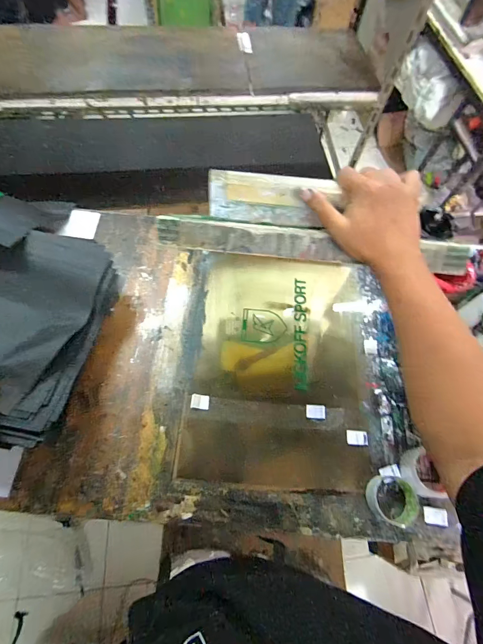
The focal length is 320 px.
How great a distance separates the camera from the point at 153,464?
664 mm

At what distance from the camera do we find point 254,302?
0.964 m

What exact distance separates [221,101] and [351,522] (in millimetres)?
1339

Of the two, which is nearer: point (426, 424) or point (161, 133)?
point (426, 424)

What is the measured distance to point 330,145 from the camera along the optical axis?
162.9 cm

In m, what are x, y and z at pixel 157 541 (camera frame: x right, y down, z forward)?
(-0.345, 0.907, 1.335)

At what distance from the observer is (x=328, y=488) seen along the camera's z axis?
660 mm

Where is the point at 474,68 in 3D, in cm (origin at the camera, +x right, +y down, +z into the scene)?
(106.5, -115.9, 147.6)

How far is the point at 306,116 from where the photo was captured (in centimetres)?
181.1

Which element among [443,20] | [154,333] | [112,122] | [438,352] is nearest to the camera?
[438,352]

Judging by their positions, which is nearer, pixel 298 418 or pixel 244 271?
pixel 298 418

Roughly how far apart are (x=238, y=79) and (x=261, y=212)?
3.844ft

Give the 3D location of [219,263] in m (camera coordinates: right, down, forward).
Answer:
(-0.064, -0.170, 0.939)

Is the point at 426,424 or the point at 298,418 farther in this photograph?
the point at 298,418

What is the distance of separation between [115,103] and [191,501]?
1225 mm

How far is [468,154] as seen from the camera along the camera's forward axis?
5.422ft

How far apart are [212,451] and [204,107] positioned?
1.155m

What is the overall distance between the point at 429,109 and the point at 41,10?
1881mm

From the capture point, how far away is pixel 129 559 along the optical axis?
1281mm

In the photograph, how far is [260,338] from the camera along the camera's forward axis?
79.3cm

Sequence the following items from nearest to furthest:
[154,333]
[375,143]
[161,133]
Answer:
[154,333], [161,133], [375,143]

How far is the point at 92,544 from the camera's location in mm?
1270

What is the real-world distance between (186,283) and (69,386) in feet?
1.217
